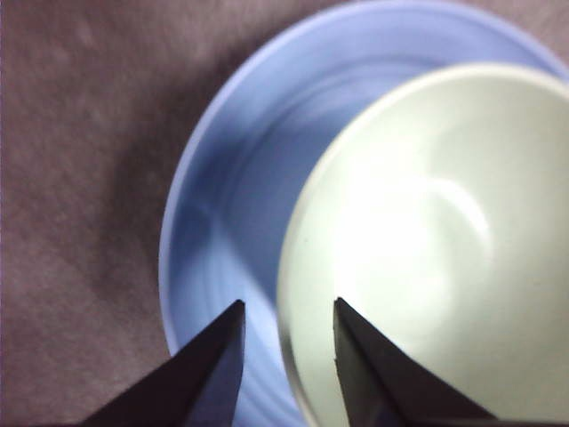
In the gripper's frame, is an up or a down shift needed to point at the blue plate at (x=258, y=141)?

up

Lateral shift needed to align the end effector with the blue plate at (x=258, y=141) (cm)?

1.4 cm to the left

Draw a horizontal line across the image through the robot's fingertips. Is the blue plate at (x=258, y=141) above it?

yes

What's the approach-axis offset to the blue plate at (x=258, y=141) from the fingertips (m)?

0.052 m

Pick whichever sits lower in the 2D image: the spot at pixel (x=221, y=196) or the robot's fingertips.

the robot's fingertips

